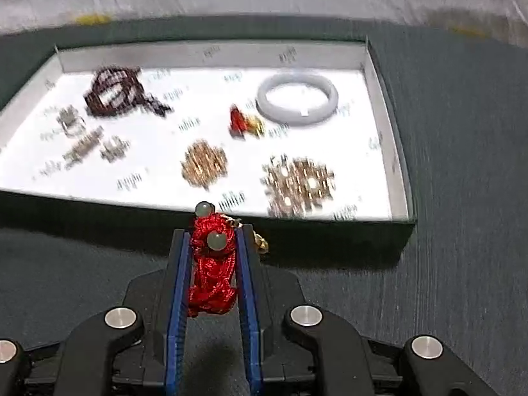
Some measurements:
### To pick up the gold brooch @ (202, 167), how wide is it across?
I'd say 3.2 centimeters.

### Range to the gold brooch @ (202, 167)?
Close to 27.4 centimeters.

